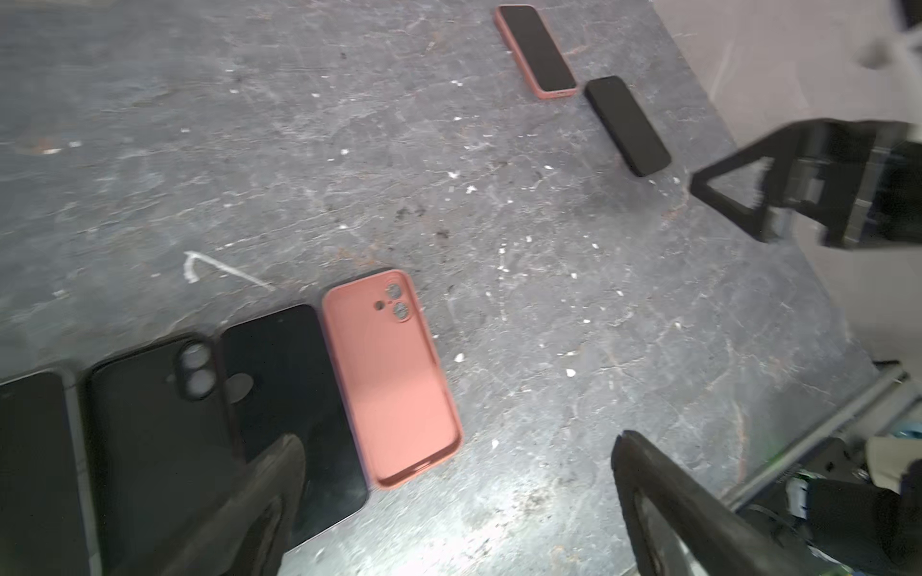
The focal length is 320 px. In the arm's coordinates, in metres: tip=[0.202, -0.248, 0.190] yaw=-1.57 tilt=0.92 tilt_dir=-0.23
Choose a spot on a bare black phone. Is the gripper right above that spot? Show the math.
Bare black phone: at (294, 398)
Spot straight below the gripper: (395, 439)
Offset right in the picture ≈ -0.076 m
Offset up in the picture ≈ 0.027 m
Picture right, in the arm's axes = (cos(yaw), sin(yaw)) = (cos(-1.57), sin(-1.57)) = (0.001, -1.000)
Picture up, in the arm's axes = (-sin(yaw), cos(yaw)) = (1.000, 0.001)
Move = offset right * picture right + offset up * picture up = -0.076 * (0.001, -1.000) + 0.027 * (1.000, 0.001) = (0.027, 0.076) m
New position = tip + move = (0.202, -0.248) + (0.027, 0.076) = (0.229, -0.172) m
Length of the move = sqrt(0.027^2 + 0.076^2) = 0.081 m
Lined up (within 0.02 m)? 0.081 >= 0.02, so no
